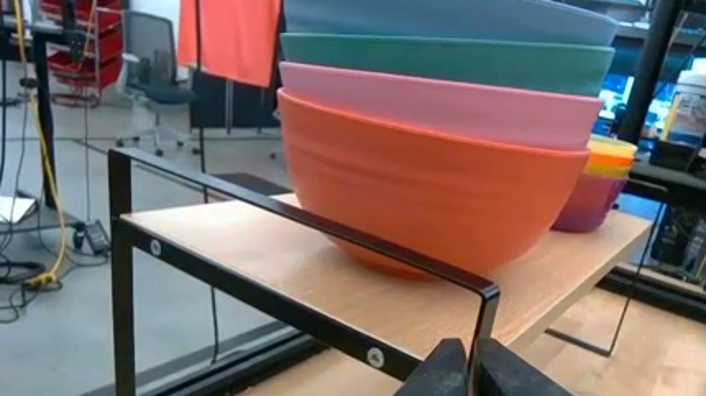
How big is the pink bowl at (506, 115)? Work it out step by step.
Physical span ≈ 12.4 cm
Edges: (285, 89), (591, 126)
Span in the image = √((591 − 285)² + (126 − 89)²) = 308 px
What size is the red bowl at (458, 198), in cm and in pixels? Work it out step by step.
Physical span ≈ 11.8 cm
Edges: (288, 164), (556, 217)
Span in the image = √((556 − 288)² + (217 − 164)²) = 273 px
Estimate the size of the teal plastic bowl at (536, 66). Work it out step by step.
Physical span ≈ 12.6 cm
Edges: (285, 54), (606, 71)
Span in the image = √((606 − 285)² + (71 − 54)²) = 321 px
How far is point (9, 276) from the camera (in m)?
2.048
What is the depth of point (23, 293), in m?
2.011
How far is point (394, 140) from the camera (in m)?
0.189
